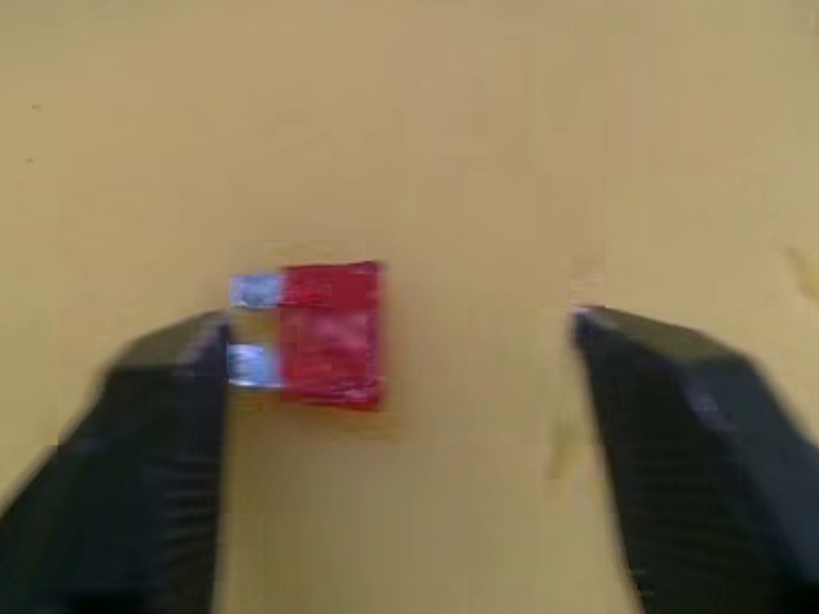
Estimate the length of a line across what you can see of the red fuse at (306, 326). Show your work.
Actual size ≈ 1.6 cm
Opposite edges: (306, 266), (306, 401)
Size in pixels = 401 − 266 = 135 px
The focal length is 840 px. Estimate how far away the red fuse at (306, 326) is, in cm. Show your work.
Distance from the camera = focal length × actual size ÷ size in pixels = 840 × 1.6 ÷ 135 = 10.0 cm
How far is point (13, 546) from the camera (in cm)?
6.3
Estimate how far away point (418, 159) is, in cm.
11.0
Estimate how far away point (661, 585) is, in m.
0.075
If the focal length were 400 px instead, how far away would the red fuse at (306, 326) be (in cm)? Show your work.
Distance from the camera = focal length × actual size ÷ size in pixels = 400 × 1.6 ÷ 135 = 4.7 cm
